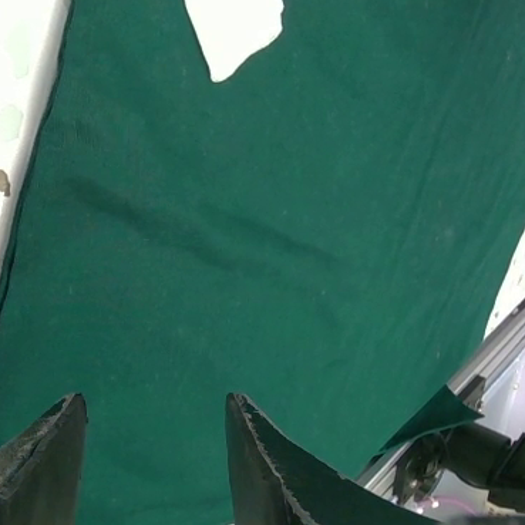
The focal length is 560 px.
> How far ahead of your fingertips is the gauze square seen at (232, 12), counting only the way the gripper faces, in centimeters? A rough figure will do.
~15 cm
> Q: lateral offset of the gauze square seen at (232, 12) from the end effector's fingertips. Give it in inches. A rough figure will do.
right by 1 in
